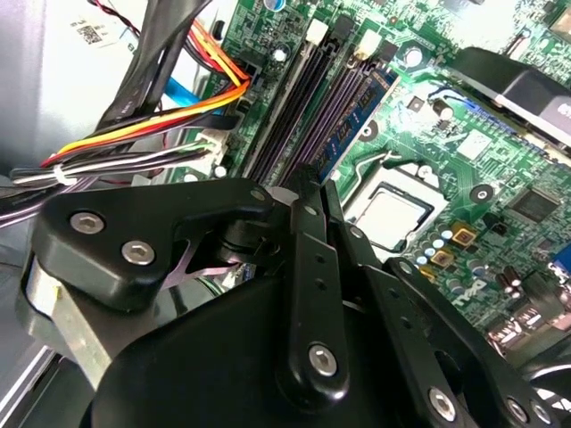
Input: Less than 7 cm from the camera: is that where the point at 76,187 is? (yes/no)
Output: No
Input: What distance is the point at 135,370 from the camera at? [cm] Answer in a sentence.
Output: The point at 135,370 lies at roughly 5.6 cm from the camera.
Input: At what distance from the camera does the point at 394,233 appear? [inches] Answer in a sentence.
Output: The distance from the camera to the point at 394,233 is 8.0 in.
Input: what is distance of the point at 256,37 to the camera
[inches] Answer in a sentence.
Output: The z-distance from the camera to the point at 256,37 is 6.2 in.
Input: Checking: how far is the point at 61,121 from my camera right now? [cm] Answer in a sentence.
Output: Along the camera's viewing axis, the point at 61,121 is 20.6 cm out.
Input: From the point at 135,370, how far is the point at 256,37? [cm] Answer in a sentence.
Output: The estimated distance from the point at 256,37 to the point at 135,370 is 14.6 cm.
